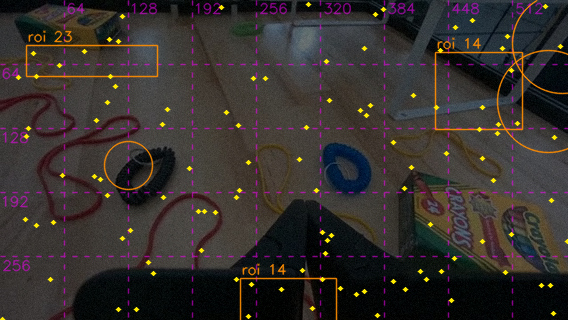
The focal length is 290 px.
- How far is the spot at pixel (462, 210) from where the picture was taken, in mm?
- 203 millimetres.
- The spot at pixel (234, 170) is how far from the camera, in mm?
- 247 millimetres.
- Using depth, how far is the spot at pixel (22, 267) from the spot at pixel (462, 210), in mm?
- 287 millimetres.
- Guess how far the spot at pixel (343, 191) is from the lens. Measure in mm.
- 240 millimetres.
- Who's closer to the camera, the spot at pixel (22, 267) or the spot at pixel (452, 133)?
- The spot at pixel (22, 267).
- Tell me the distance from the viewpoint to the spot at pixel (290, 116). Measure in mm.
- 316 millimetres.
